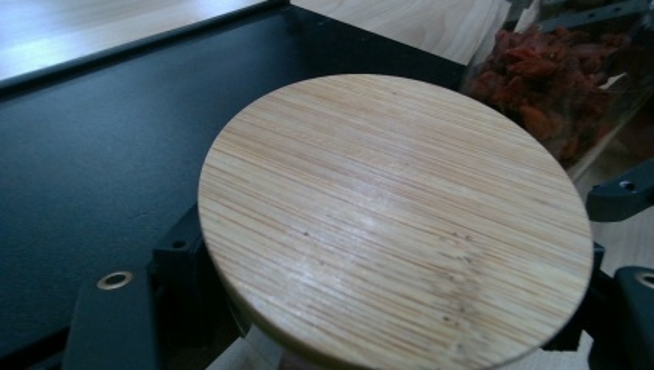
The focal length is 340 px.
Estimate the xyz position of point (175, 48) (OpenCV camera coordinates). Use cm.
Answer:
(-11.2, -10.1, 24.6)

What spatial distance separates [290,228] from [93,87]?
209 mm

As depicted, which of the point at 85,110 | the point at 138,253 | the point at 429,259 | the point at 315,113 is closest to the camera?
the point at 429,259

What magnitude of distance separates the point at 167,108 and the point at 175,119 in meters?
0.012

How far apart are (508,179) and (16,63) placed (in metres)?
0.329

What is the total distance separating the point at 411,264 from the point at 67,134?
197mm

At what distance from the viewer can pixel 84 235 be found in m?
0.139

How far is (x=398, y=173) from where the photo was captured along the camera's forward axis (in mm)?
75

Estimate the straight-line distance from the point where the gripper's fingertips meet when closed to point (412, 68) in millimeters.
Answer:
162

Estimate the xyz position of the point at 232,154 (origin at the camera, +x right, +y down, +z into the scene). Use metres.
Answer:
(-0.022, -0.007, 0.077)

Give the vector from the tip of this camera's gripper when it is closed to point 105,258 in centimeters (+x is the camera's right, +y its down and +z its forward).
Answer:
(-9.8, 2.2, 1.9)

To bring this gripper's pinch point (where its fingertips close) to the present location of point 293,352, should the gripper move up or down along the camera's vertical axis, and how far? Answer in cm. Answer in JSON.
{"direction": "down", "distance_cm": 2.0}

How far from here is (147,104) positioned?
7.78 inches

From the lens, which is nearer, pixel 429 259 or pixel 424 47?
pixel 429 259

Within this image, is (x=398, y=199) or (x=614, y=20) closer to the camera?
(x=398, y=199)

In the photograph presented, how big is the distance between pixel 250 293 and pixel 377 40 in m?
0.256

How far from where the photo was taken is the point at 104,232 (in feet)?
0.459

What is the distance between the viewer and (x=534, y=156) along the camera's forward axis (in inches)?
3.18

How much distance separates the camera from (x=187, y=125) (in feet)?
0.611

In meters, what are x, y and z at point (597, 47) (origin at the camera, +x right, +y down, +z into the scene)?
(0.119, -0.061, 0.146)

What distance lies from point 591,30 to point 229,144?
0.563 feet

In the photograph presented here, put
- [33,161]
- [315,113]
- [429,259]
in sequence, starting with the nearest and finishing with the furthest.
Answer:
[429,259], [315,113], [33,161]

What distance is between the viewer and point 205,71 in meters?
0.226

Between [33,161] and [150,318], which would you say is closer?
[150,318]

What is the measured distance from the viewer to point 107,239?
0.138 meters

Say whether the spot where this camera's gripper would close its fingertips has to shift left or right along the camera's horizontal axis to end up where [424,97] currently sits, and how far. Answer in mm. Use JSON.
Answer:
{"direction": "right", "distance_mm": 18}

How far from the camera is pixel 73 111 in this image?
0.189 metres
